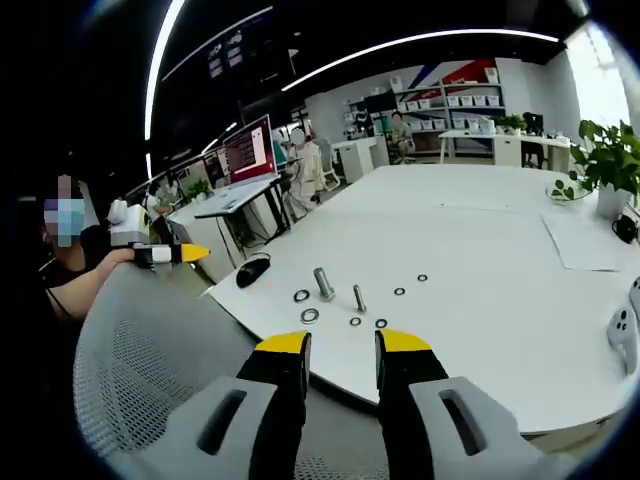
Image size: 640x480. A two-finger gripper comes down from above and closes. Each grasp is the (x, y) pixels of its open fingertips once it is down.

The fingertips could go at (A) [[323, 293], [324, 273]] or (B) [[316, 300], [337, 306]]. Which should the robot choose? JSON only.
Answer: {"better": "A", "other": "misses"}

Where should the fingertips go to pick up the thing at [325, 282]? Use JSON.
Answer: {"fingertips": [[307, 289], [339, 277]]}

